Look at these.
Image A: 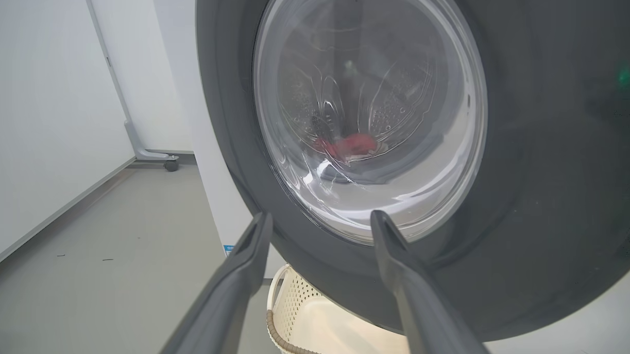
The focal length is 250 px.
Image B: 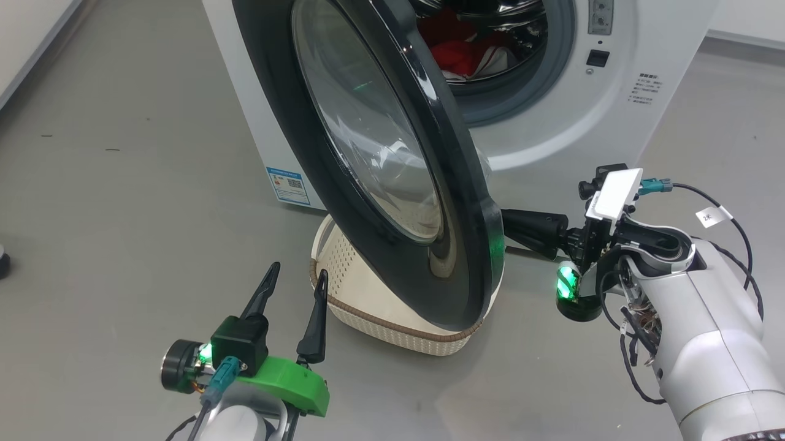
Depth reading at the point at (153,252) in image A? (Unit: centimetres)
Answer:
68.7 cm
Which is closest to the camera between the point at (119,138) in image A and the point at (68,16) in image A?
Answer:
The point at (68,16) in image A
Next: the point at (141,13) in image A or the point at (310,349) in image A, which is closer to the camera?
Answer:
The point at (310,349) in image A
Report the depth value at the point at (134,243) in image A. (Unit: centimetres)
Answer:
71.5 cm
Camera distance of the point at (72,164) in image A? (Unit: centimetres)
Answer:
76.8 cm
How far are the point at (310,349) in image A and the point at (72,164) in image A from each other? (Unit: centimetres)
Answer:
89.0 cm
